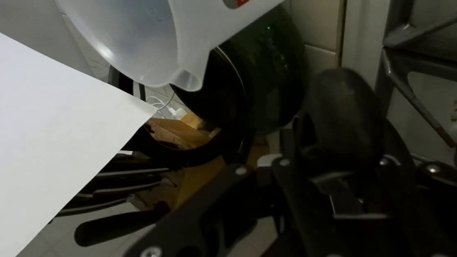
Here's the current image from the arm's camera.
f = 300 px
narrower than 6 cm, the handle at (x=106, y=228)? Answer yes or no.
Yes

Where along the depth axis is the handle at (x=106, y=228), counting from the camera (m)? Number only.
0.366

